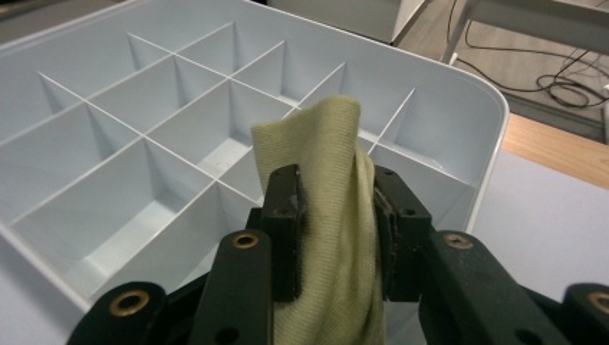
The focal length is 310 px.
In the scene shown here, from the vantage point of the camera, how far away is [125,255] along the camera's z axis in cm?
20.1

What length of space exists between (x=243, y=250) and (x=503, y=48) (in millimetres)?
2393

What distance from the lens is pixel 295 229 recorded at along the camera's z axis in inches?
2.95

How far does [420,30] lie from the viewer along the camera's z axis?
76.11 inches

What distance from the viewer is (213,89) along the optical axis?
22.9cm

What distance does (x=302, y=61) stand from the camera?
0.925 ft

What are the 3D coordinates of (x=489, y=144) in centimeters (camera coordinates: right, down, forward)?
(11.8, -1.8, 19.7)

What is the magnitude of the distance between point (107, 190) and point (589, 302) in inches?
8.48

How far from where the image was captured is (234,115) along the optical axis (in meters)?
0.260

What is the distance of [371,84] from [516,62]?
6.817 ft

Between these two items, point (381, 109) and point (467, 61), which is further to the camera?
point (467, 61)

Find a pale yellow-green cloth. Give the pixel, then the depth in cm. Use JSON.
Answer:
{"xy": [326, 216], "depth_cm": 8.2}

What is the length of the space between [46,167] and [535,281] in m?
0.339

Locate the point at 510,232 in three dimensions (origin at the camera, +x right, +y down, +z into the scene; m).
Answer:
(0.153, 0.045, 0.230)

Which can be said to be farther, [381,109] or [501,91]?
[501,91]

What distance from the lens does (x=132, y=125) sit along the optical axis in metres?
0.253

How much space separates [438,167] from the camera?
0.841 feet

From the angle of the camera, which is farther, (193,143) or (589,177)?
(589,177)
